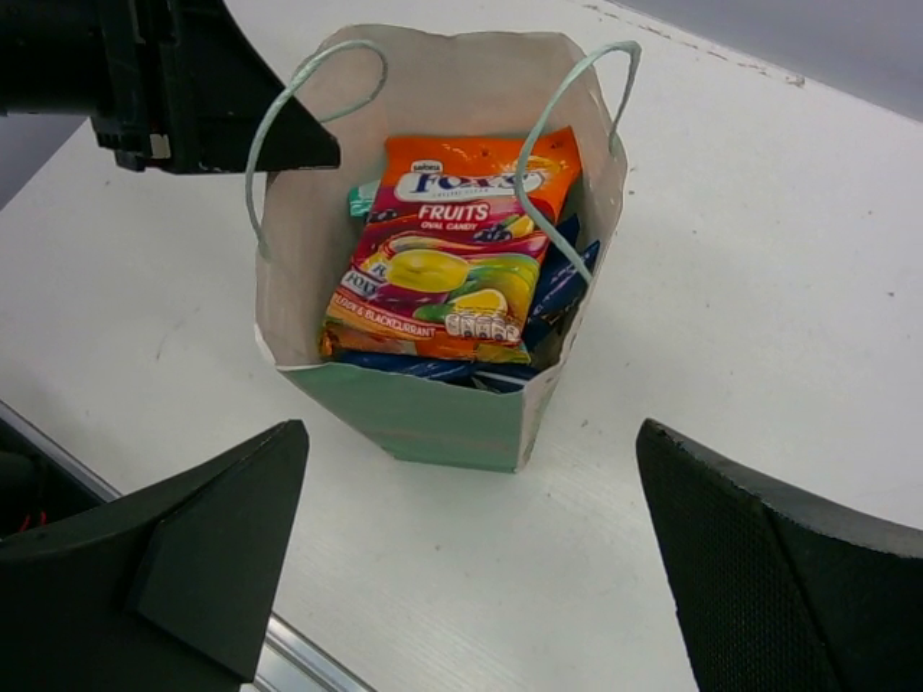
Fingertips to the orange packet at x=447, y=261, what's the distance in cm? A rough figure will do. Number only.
18
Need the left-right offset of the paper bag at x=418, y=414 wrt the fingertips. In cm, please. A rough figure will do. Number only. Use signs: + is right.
-3
